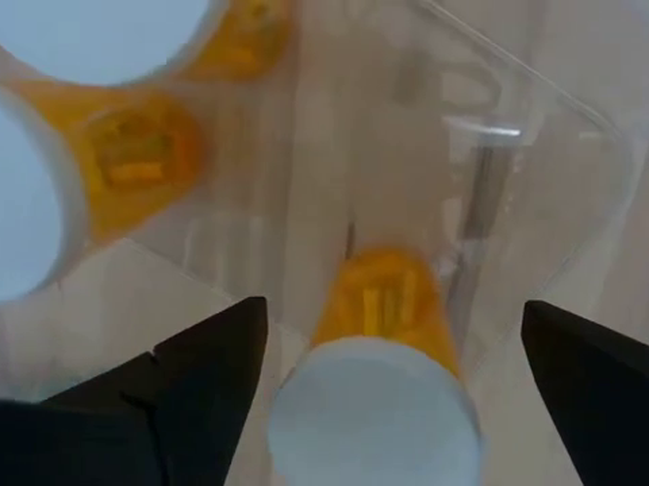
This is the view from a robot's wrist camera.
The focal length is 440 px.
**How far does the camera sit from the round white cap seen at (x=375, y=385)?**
The camera is 0.085 meters from the round white cap seen at (x=375, y=385).

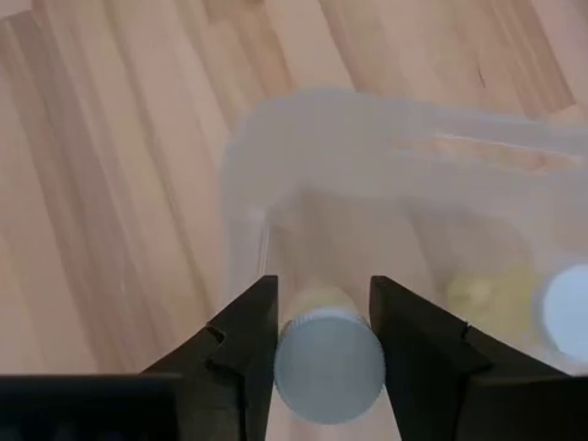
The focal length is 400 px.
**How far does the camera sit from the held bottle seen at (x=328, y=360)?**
The camera is 0.088 meters from the held bottle seen at (x=328, y=360).

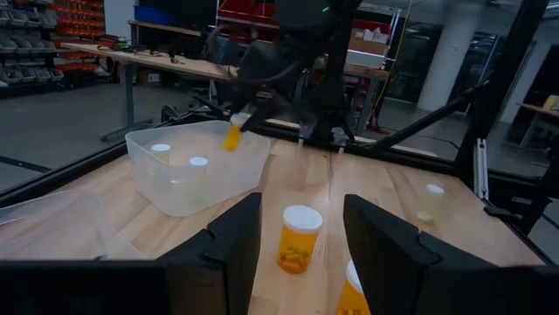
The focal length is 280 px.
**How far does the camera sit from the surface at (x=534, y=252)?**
The camera is 0.463 meters from the surface at (x=534, y=252).

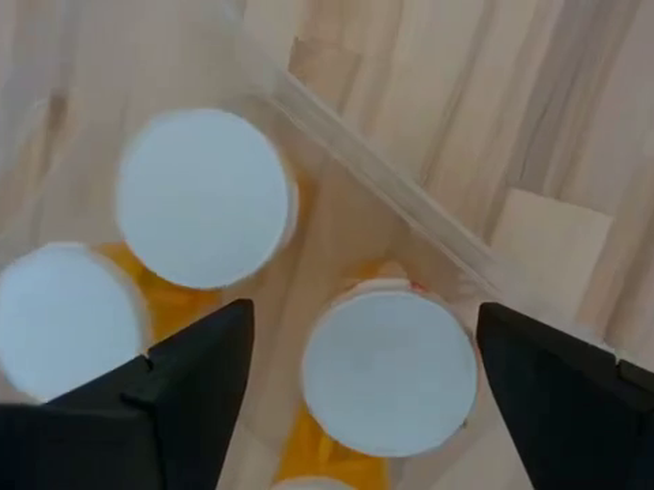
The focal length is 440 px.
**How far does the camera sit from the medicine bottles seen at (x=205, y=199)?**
The camera is 0.108 meters from the medicine bottles seen at (x=205, y=199).

